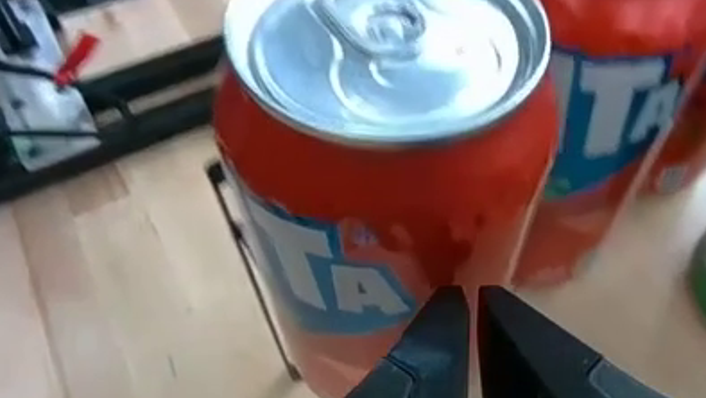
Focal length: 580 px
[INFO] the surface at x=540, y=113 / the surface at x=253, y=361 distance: 0.285 m.
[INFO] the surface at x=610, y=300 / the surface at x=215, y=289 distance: 0.253 m.
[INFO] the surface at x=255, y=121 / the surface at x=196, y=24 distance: 0.477 m.
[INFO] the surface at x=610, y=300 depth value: 0.195 m.
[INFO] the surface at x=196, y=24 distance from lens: 0.535 m.
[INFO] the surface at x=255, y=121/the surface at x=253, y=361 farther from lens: The surface at x=253, y=361.
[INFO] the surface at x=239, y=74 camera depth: 0.092 m.
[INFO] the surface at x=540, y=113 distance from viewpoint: 0.098 m.
